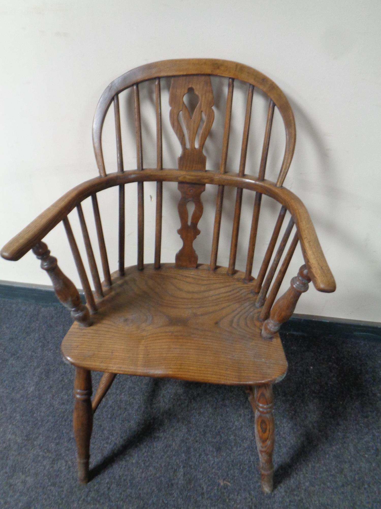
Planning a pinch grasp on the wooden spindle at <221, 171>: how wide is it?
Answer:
0.013 m.
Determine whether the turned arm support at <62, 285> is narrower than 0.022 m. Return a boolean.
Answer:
False
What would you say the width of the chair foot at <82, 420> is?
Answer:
0.045 m.
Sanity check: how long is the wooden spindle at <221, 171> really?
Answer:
0.513 m.
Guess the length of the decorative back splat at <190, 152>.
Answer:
0.491 m.
